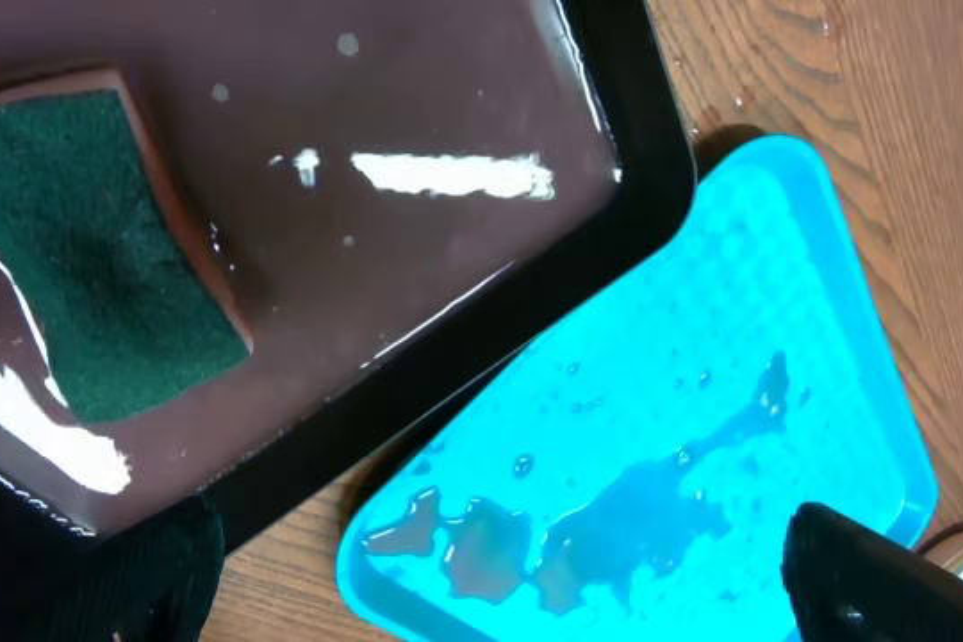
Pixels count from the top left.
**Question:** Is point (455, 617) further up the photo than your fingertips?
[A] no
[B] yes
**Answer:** A

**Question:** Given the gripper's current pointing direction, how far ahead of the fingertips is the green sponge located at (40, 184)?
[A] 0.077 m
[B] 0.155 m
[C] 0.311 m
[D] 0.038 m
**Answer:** A

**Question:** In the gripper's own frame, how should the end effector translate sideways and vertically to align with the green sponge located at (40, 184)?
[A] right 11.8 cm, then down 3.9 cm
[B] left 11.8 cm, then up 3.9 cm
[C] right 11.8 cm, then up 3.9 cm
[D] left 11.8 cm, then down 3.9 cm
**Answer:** B

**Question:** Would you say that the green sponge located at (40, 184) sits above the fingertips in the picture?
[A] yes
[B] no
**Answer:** A

